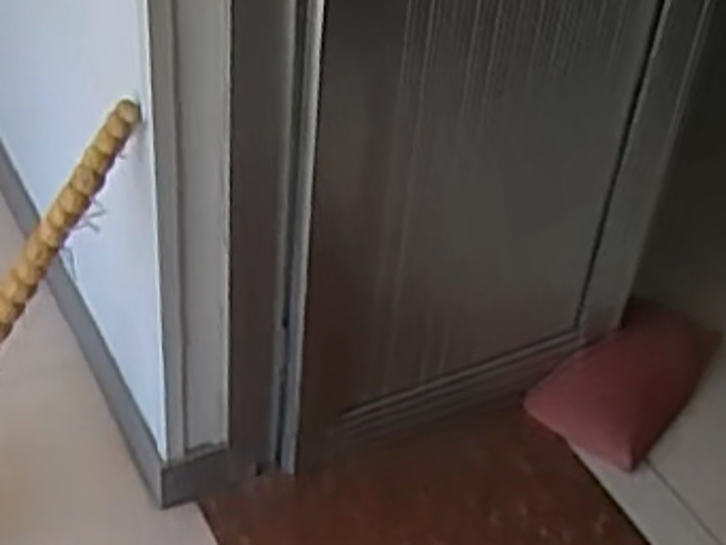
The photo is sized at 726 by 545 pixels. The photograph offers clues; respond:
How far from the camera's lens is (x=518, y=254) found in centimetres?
178.6

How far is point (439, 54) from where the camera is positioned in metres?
1.498

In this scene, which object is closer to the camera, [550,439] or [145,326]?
[145,326]

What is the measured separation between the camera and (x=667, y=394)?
1.877 m

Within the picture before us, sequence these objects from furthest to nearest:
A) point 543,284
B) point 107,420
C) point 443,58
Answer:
point 543,284, point 107,420, point 443,58

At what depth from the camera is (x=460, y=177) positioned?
5.498 ft

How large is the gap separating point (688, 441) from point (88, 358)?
34.14 inches

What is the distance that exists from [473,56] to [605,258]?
1.542 feet

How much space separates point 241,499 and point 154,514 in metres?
0.123

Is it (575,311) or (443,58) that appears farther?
(575,311)

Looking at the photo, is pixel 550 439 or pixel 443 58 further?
pixel 550 439

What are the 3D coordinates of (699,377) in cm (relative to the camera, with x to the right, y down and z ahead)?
(49.6, 15.8, 188.8)

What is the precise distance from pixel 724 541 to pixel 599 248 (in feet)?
1.455

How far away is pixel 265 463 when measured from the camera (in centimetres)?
173.7

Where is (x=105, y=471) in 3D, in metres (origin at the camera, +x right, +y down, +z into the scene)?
(-0.360, 0.278, 1.696)

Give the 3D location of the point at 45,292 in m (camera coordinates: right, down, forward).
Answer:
(-0.409, 0.026, 1.565)

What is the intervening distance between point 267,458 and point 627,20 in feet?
2.467

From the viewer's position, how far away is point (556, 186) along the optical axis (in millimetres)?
1732

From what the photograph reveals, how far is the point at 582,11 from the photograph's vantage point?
151.4cm

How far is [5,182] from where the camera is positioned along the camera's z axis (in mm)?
2333

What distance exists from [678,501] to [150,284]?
0.805 m

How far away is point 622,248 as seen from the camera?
1852 millimetres

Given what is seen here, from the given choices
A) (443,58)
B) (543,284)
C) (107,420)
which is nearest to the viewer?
(443,58)
